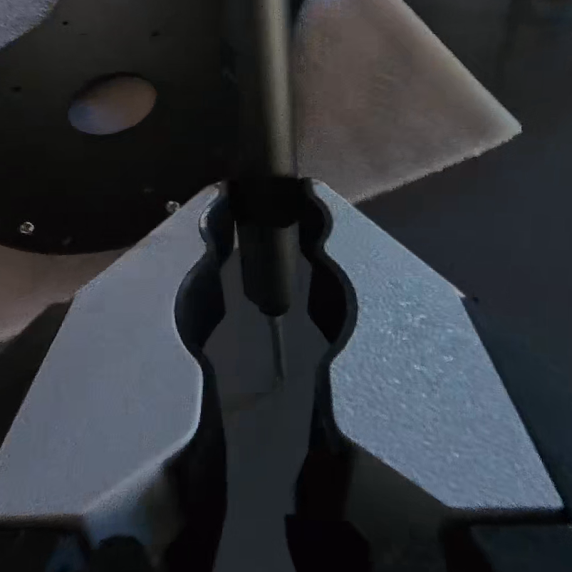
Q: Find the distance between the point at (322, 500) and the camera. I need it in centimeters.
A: 17.3cm.
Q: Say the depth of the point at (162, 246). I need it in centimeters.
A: 10.7cm.
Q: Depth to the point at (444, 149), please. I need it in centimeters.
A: 22.9cm.
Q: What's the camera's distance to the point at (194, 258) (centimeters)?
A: 10.4cm.
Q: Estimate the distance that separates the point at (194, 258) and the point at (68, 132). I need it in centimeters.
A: 16.9cm.
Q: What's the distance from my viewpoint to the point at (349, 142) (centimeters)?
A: 23.5cm.
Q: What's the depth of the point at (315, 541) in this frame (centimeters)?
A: 16.8cm.
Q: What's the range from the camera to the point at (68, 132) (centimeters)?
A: 24.1cm.
